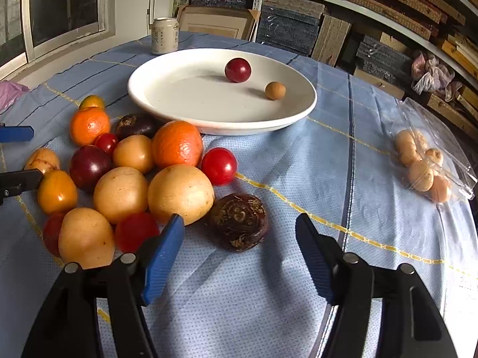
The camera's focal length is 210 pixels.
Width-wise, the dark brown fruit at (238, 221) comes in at 40 mm.
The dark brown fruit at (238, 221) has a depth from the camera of 133 mm.
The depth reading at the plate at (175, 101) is 254 mm.
